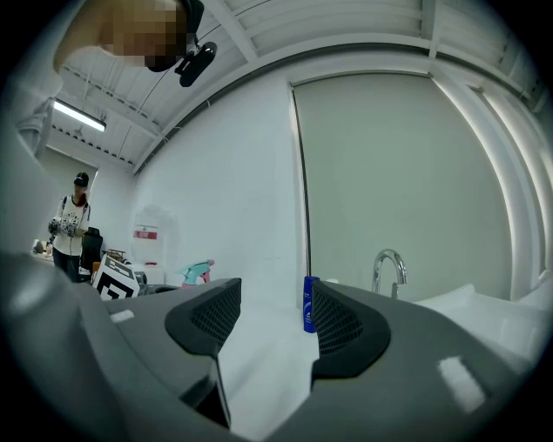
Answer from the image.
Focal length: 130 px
the point at <356, 213> z distance from camera	0.55 m.
shallower of the point at <199, 124> and the point at <365, 233>	The point at <365, 233>.
the point at <252, 143> distance to camera	0.70 m.
distance from camera to the point at <333, 177>	0.62 m.
est. distance the point at <199, 124> to the point at <282, 252>	1.57 m.
the point at <356, 213>–the point at <333, 177> distance	0.22 m.
the point at <387, 269> observed depth	0.45 m.
